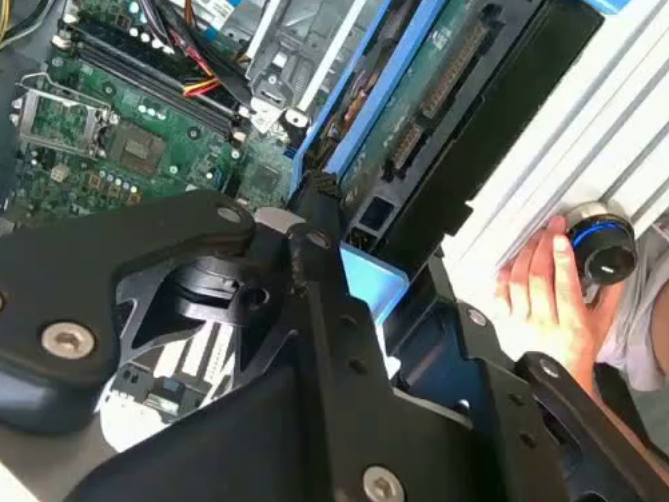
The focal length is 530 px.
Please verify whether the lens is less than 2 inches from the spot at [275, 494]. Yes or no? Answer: No.
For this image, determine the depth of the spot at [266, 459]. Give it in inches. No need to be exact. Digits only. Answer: 3
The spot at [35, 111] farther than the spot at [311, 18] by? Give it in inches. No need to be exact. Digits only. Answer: 6
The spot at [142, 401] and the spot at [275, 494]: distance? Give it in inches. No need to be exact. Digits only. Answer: 17
